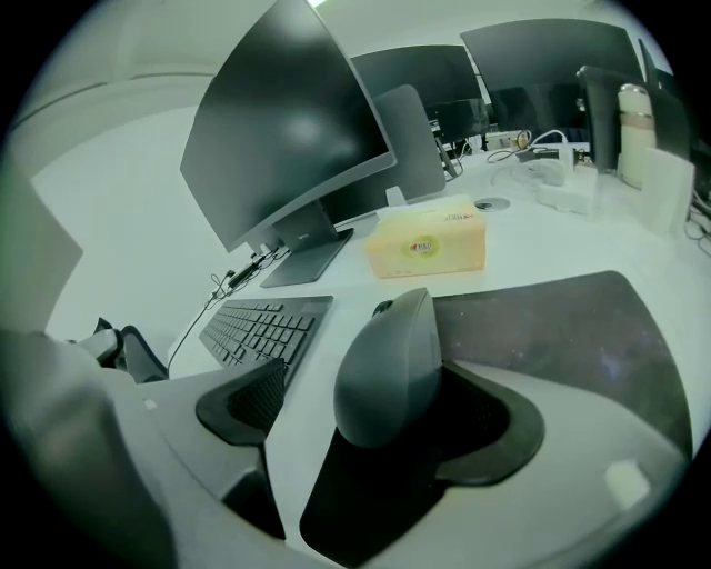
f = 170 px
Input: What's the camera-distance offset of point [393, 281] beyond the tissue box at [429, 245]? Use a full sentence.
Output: The extra depth of point [393, 281] over the tissue box at [429, 245] is 0.042 metres.
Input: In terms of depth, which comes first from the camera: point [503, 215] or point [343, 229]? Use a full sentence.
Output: Of point [503, 215] and point [343, 229], the camera is closer to point [503, 215].
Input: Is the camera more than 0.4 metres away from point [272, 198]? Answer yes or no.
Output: No.
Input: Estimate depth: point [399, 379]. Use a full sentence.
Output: The z-distance from the camera to point [399, 379] is 0.078 metres.
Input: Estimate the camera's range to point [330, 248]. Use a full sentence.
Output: Looking through the camera, point [330, 248] is about 0.340 metres away.
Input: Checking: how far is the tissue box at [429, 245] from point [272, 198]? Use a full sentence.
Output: The distance separating the tissue box at [429, 245] and point [272, 198] is roughly 0.263 metres.
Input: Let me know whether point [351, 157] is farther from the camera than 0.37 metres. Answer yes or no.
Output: No.
